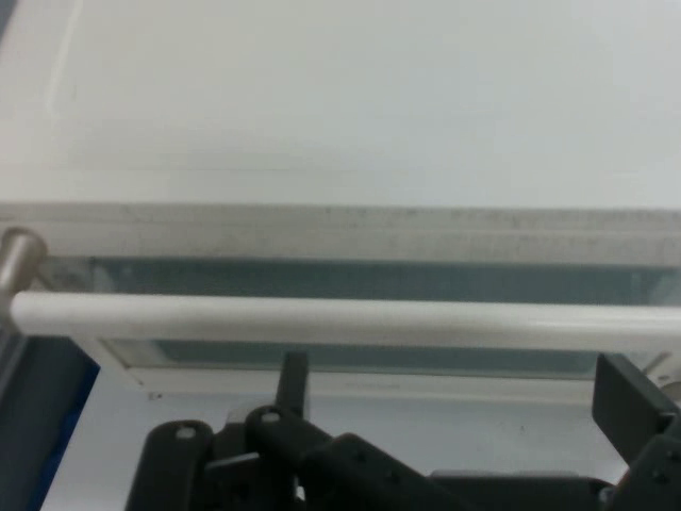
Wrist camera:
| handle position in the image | (341, 320) |
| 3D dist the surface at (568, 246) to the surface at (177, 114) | 21.5 cm |
